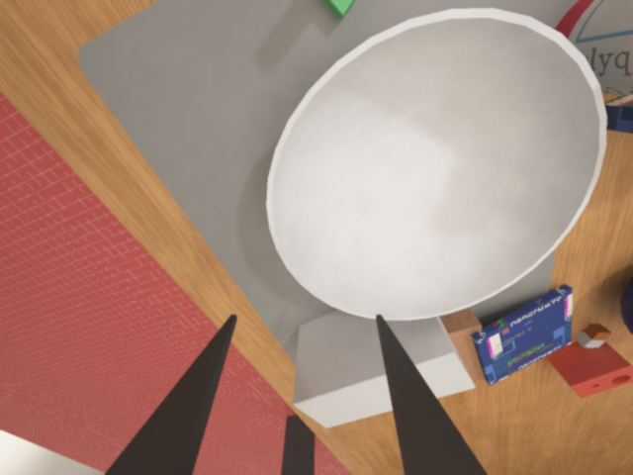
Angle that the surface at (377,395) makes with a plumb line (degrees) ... 90°
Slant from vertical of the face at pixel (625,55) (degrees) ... 0°
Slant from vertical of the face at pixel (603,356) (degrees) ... 0°
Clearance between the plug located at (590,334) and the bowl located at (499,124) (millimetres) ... 225 millimeters
